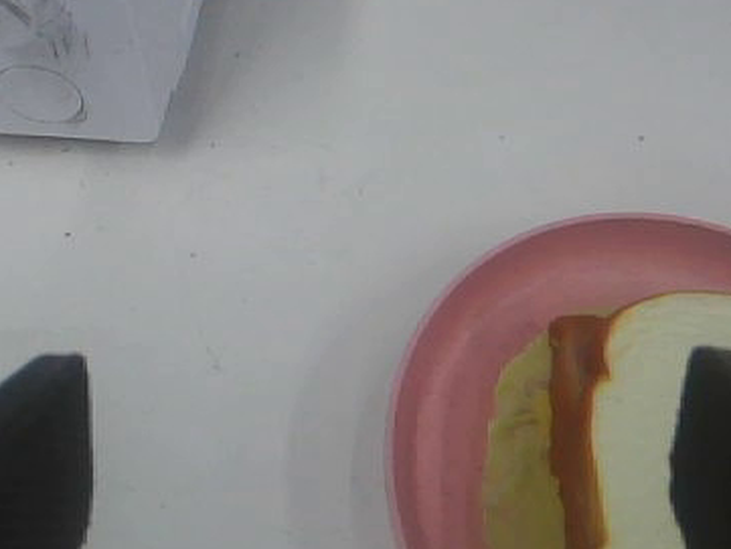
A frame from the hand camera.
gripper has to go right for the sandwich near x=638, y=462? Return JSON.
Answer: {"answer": true}
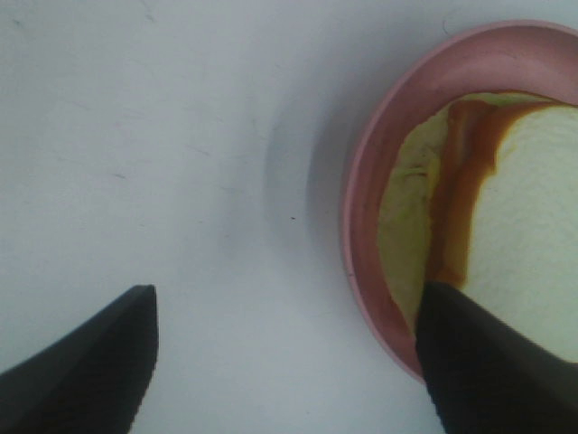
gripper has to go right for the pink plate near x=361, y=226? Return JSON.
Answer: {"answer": true}
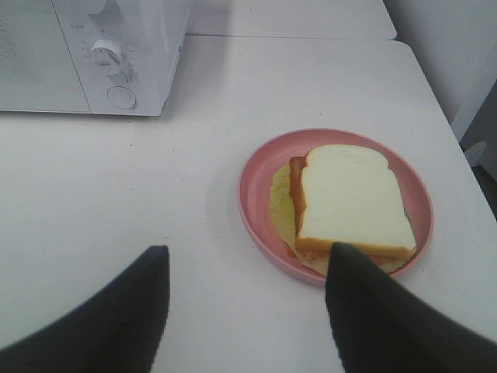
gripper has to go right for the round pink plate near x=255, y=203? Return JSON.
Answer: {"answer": true}
